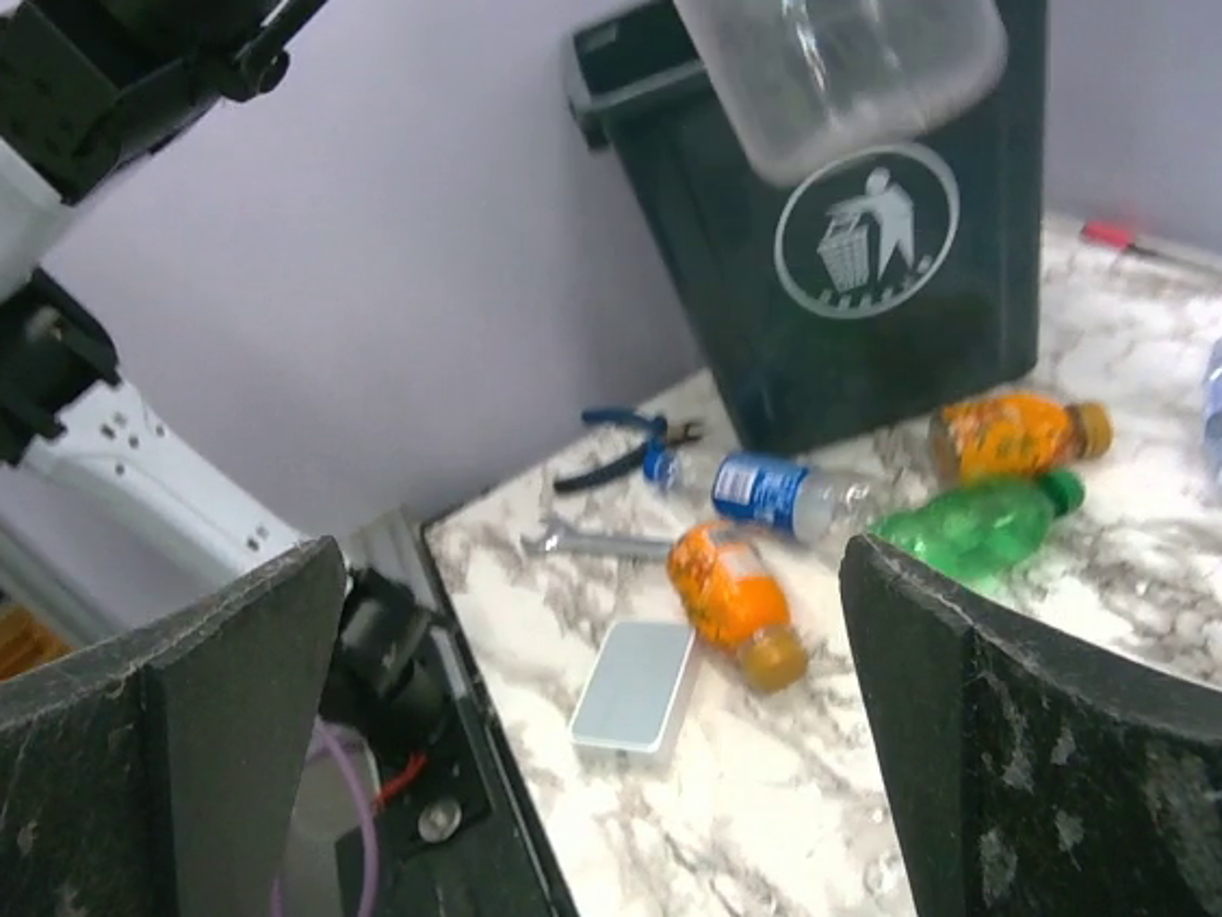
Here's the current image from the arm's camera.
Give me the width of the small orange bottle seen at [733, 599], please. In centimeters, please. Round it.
6
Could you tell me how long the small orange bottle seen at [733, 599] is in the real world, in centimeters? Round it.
12
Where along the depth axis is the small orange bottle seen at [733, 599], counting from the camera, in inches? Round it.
22
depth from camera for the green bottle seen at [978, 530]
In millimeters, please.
563
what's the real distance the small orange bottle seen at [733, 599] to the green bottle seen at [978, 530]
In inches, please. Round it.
7
